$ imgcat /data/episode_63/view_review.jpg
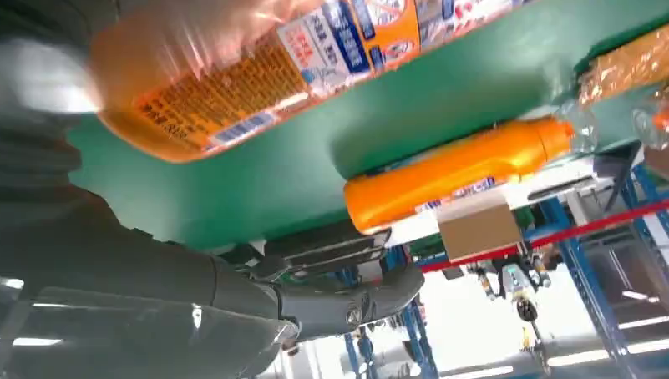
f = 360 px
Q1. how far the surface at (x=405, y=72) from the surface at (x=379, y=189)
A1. 7.8 in

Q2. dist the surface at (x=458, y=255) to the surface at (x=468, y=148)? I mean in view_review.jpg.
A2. 32.0 in

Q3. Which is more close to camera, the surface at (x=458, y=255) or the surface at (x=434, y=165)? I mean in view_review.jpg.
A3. the surface at (x=434, y=165)

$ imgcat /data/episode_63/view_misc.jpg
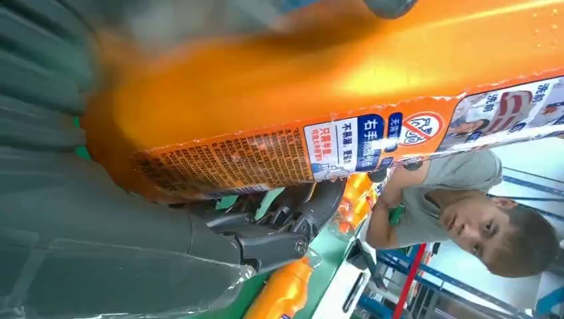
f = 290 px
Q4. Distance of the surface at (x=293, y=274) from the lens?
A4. 19.3 in

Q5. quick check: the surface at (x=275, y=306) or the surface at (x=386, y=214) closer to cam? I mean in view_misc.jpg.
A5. the surface at (x=275, y=306)

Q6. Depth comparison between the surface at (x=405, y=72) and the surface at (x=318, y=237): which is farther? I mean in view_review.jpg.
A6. the surface at (x=318, y=237)

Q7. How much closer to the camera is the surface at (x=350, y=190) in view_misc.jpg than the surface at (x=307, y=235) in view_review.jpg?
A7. 6.1 in

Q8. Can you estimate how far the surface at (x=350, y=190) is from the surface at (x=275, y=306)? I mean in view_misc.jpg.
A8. 9.8 in

